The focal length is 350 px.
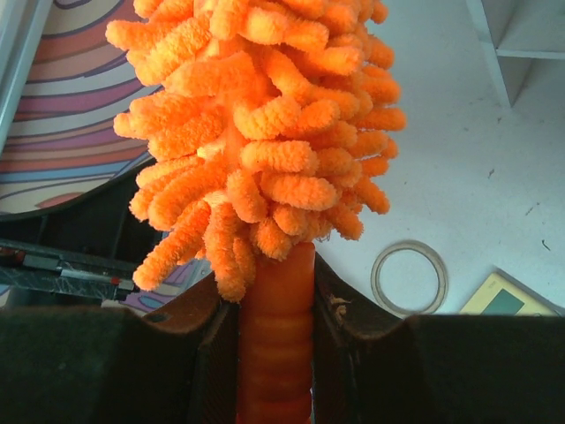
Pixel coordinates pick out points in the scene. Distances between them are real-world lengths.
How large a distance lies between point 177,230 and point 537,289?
387mm

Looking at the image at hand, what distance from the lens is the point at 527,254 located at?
0.36 m

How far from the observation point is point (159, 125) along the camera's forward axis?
0.298 ft

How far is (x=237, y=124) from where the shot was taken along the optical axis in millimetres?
88

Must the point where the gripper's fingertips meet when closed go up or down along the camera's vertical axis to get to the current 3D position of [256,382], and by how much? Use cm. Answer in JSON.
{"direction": "down", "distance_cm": 3.1}

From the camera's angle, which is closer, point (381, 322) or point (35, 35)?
point (381, 322)

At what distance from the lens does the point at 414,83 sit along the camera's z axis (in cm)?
46.6

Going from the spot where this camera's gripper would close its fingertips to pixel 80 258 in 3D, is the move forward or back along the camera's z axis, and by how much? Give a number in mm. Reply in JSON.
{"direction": "forward", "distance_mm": 42}

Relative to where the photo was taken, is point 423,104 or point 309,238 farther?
point 423,104

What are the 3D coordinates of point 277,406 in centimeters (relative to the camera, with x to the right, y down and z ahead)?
(-0.1, 5.5, 10.0)

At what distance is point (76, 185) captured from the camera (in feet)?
1.60

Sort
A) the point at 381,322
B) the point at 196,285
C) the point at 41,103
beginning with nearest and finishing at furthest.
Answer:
the point at 381,322 → the point at 196,285 → the point at 41,103

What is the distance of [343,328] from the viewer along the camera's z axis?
0.07 meters

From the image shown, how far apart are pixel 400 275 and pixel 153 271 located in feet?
1.30

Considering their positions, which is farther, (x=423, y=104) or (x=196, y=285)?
(x=423, y=104)

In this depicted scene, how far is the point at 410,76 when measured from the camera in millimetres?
472

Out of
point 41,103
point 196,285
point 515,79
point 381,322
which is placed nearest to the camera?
point 381,322

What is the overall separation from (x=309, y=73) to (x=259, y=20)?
1.9 centimetres

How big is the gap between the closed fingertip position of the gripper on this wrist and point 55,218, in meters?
0.13

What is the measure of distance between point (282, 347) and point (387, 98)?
8.2 cm

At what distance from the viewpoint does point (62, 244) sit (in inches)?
7.73

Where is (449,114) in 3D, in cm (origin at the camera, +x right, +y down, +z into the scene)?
(20.8, -12.6, 43.0)

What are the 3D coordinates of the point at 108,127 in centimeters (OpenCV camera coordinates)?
(-24.0, -12.2, 48.1)

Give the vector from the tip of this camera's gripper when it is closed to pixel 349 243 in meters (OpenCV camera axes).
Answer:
(0.096, 0.021, 0.340)

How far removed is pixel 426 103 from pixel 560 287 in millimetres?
257

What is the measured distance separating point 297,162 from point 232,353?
0.05 m

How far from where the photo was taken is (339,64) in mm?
89
